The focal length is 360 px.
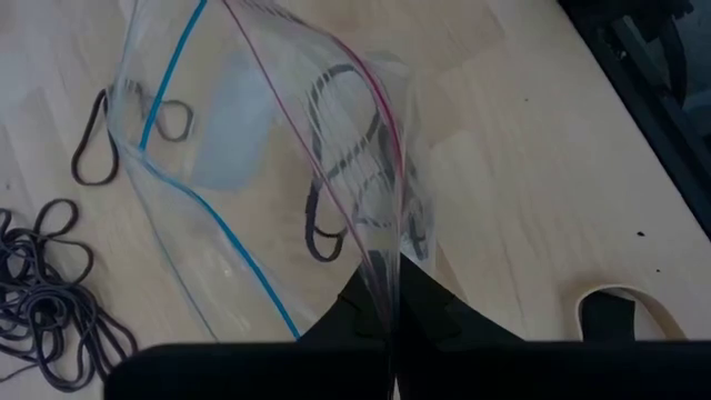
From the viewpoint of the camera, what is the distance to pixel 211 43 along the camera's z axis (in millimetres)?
234

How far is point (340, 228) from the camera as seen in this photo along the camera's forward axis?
215 mm

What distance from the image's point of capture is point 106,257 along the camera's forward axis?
0.251m

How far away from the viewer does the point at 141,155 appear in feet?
0.812

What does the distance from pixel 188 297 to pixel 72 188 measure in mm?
124

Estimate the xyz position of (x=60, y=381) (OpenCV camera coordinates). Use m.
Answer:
(-0.211, 0.126, 0.252)

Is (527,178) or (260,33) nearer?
(527,178)

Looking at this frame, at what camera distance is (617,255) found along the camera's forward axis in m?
0.183

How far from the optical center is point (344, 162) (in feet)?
0.670

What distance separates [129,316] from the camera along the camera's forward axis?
0.801 ft

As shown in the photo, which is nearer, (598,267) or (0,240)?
(598,267)

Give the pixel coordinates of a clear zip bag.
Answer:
(256, 145)

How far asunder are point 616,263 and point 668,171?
5.4cm

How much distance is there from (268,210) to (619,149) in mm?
199

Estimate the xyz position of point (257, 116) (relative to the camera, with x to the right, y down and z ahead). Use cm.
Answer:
(-6.3, -5.4, 22.3)

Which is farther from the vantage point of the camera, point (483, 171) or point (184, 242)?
point (184, 242)

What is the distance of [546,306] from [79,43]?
0.362m

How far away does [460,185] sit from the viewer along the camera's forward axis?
202mm
